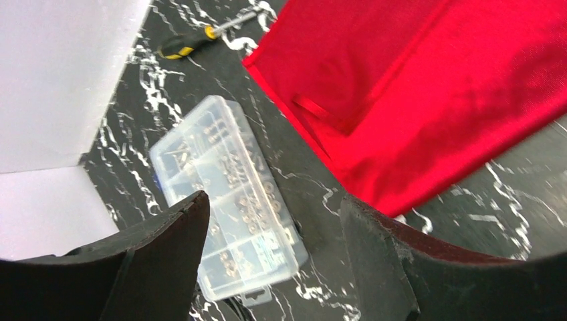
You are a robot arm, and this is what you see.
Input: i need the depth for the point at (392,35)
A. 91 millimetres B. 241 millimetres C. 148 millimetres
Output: B
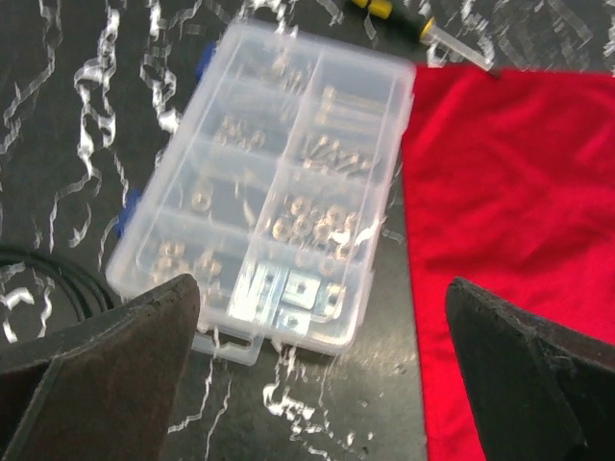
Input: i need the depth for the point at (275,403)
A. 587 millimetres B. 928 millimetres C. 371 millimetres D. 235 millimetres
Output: D
